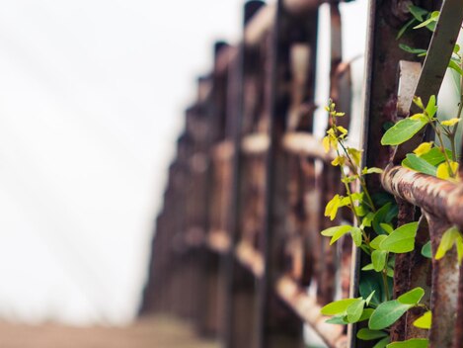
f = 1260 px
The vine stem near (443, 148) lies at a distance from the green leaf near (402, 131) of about 0.06 metres.
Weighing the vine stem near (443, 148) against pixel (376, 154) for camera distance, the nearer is the vine stem near (443, 148).
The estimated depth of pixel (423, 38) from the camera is 1.90 metres.
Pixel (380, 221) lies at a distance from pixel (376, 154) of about 0.12 metres.
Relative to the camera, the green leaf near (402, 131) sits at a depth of 1.57 metres.
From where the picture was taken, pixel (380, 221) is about 1.77 metres away.
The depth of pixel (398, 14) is 1.86 metres.
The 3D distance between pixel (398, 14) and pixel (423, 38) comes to 0.06 metres.
